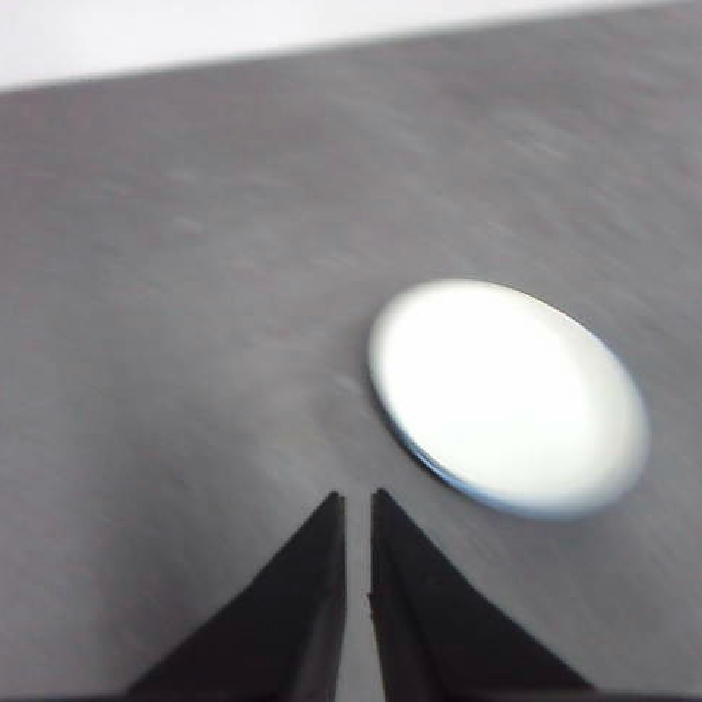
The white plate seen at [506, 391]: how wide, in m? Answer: Around 0.242 m across.
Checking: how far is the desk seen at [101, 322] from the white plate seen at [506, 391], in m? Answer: It's about 0.339 m.
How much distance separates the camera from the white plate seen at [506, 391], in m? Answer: Close to 0.538 m.
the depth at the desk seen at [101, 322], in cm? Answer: Somewhere near 55.5 cm.
